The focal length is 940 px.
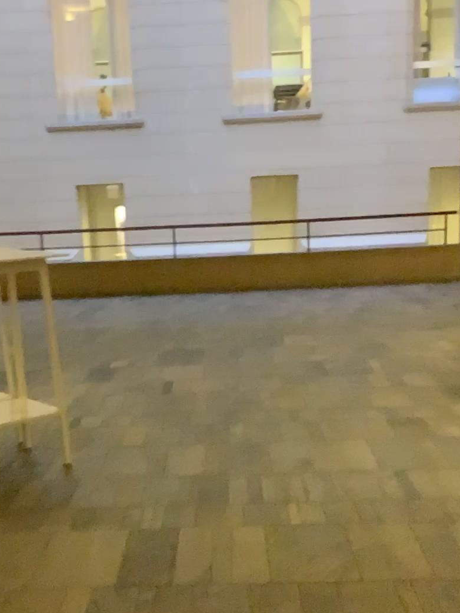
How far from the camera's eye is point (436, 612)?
327cm

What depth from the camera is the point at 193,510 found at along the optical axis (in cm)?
436

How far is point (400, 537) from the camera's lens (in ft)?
13.0

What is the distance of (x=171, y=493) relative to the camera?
4.61 meters
